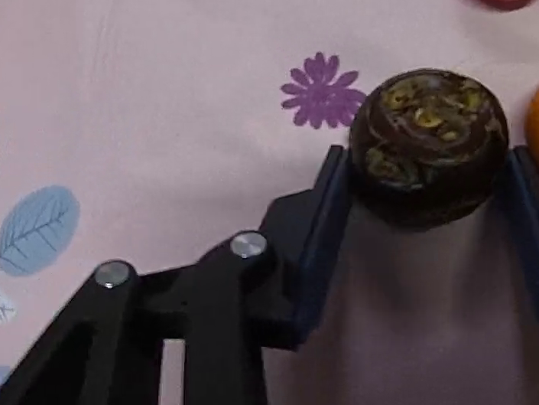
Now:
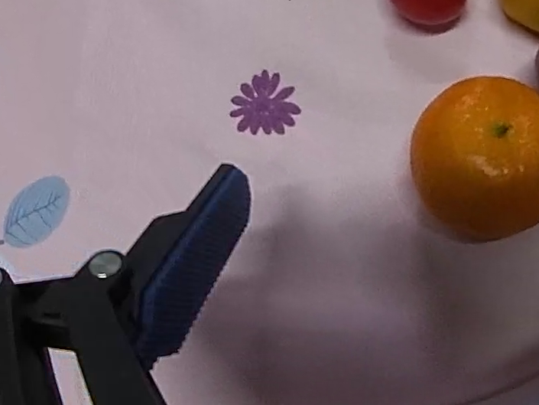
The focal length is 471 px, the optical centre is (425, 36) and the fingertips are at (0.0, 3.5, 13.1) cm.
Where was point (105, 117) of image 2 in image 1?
[118, 113]
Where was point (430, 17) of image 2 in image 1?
out of view
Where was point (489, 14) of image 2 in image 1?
out of view
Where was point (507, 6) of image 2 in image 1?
out of view
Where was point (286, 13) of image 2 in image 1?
out of view
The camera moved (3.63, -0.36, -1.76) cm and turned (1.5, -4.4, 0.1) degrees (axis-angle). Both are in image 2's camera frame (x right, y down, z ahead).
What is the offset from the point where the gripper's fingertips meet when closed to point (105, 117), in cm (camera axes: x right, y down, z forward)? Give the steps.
In image 1: (118, 113)
Lens distortion: too large to triangulate
Estimated depth ≈ 15.4 cm
Right of the camera ≈ -12.8 cm
Down from the camera ≈ 3.2 cm
Offset = (right, down, depth) - fingertips = (-12.8, 3.2, 15.4) - (0.0, 3.5, 13.1) = (-12.8, -0.3, 2.3) cm
Between the fingers? no
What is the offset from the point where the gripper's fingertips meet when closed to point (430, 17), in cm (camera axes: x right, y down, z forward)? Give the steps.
In image 1: out of view, so can't triangulate
Estimated depth ≈ 16.2 cm
Right of the camera = (x - centre x) * depth / focal length = (430 - 425) * 16.2 / 471 = 0.2 cm
Down from the camera = (y - centre y) * depth / focal length = (17 - 36) * 16.2 / 471 = -0.7 cm
Offset = (right, down, depth) - fingertips = (0.2, -0.7, 16.2) - (0.0, 3.5, 13.1) = (0.2, -4.2, 3.1) cm
Between the fingers? no
